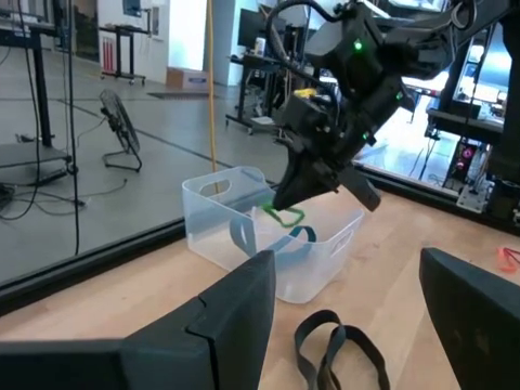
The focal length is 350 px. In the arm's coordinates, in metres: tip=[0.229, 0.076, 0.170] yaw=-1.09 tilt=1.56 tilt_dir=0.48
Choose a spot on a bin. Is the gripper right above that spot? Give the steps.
Bin: pixel (224, 211)
Where the gripper would land: below the picture
Gap right in the picture ≈ -0.085 m
Gap up in the picture ≈ 0.239 m
Picture right, in the arm's axes = (cos(yaw), sin(yaw)) = (cos(-1.09), sin(-1.09)) = (0.462, -0.887)
Picture up, in the arm's axes = (-sin(yaw), cos(yaw)) = (0.887, 0.462)
Move = gap right × picture right + gap up × picture up = -0.085 × (0.462, -0.887) + 0.239 × (0.887, 0.462) = (0.173, 0.186) m
Goal = tip + move = (0.229, 0.076) + (0.173, 0.186) = (0.402, 0.262) m
Distance to move = √(0.173² + 0.186²) = 0.254 m
Lined up (within 0.02 m)? 0.254 ≥ 0.02, so no
